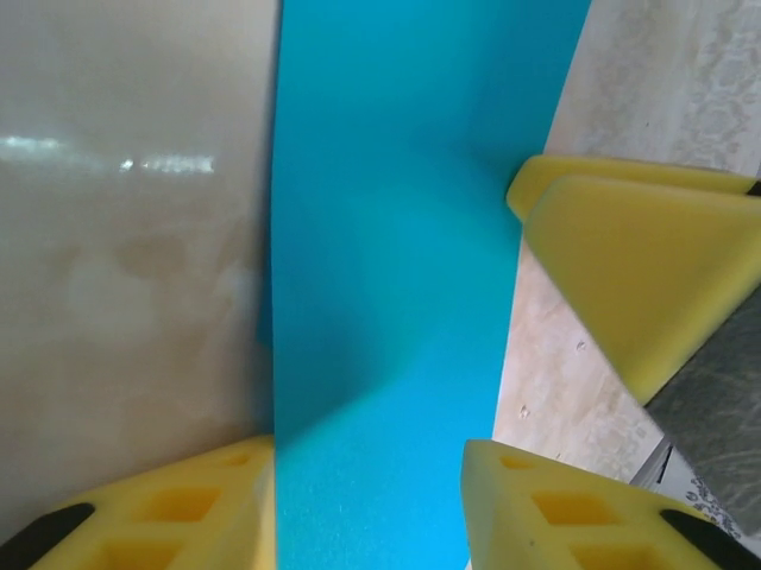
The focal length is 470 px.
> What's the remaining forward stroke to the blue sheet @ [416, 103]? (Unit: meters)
around 0.035 m
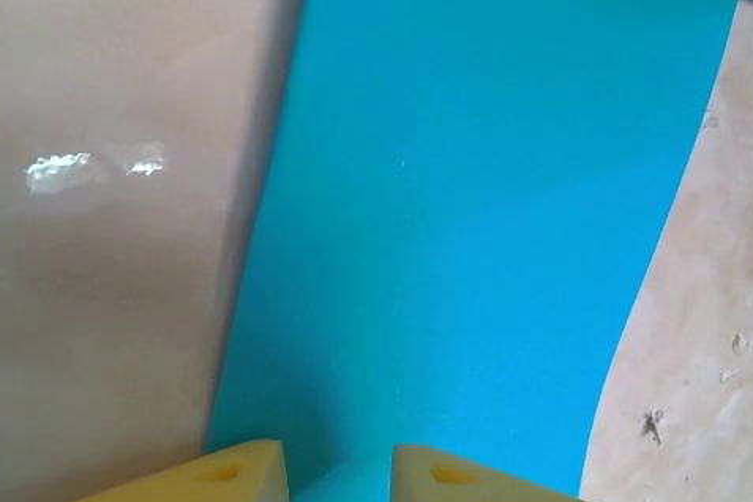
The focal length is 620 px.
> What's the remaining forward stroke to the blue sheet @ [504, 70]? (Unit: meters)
around 0.051 m
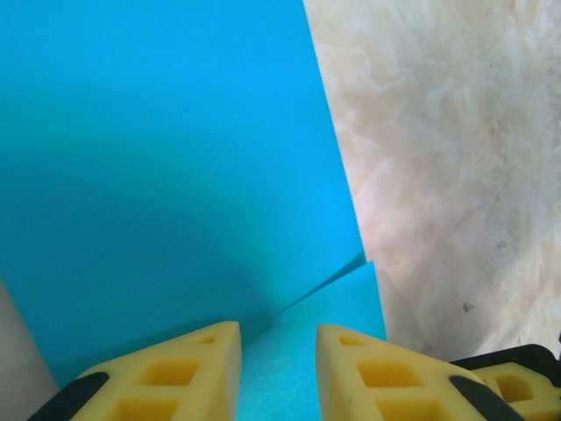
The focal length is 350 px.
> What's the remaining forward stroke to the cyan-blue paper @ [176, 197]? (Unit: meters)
around 0.011 m
